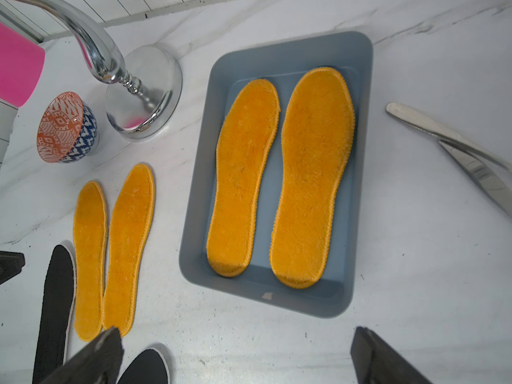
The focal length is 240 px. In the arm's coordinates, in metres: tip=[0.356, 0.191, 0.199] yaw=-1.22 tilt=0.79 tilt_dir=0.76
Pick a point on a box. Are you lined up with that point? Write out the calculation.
Box: pixel (198, 198)
Where the gripper would land if lowered straight down: (301, 298)
Error right in the picture ≈ -0.119 m
Error up in the picture ≈ 0.108 m
Picture right, in the arm's axes = (cos(yaw), sin(yaw)) = (cos(-1.22), sin(-1.22)) = (0.344, -0.939)
Picture up, in the arm's axes = (-sin(yaw), cos(yaw)) = (0.939, 0.344)
Move = error right * picture right + error up * picture up = -0.119 * (0.344, -0.939) + 0.108 * (0.939, 0.344) = (0.060, 0.149) m
Goal = tip + move = (0.356, 0.191) + (0.060, 0.149) = (0.416, 0.340) m
Length of the move = sqrt(0.060^2 + 0.149^2) = 0.161 m
Lined up (within 0.02 m)? 0.161 >= 0.02, so no
